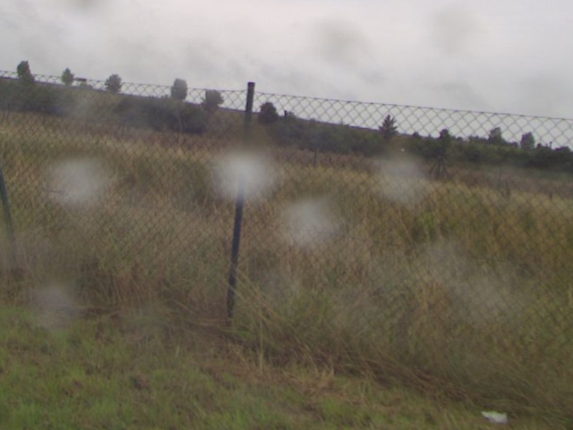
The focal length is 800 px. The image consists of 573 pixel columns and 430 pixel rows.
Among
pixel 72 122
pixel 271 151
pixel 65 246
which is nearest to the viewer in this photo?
pixel 65 246

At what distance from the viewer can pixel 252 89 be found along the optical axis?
5.40m

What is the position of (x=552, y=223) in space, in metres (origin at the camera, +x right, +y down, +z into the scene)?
(9.73, 0.21, 30.94)

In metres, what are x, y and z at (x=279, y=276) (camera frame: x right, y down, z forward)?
(-0.07, 0.46, 6.49)

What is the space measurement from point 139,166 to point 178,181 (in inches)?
68.0

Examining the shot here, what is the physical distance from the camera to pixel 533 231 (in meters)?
30.5

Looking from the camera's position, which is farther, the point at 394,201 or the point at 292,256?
the point at 394,201

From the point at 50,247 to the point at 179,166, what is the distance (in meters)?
26.2

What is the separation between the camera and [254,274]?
6.89 metres

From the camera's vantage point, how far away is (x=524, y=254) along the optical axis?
29096 mm

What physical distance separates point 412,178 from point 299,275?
32171 mm

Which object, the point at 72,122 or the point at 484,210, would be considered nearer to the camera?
the point at 484,210

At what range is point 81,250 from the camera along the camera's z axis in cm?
607

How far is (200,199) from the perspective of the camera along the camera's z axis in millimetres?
30150

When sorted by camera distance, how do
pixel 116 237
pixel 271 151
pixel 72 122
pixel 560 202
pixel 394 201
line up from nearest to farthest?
1. pixel 116 237
2. pixel 394 201
3. pixel 560 202
4. pixel 271 151
5. pixel 72 122

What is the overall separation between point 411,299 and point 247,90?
7.43ft

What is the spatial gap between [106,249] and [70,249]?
331mm

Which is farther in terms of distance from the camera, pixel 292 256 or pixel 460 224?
pixel 460 224

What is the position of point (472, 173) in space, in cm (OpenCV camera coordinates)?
(849, -190, 3811)

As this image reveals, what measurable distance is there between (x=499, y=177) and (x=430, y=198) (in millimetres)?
7686

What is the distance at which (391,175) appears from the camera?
116 feet

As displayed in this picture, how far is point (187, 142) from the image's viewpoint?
1589 inches

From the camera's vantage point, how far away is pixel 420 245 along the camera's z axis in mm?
29560
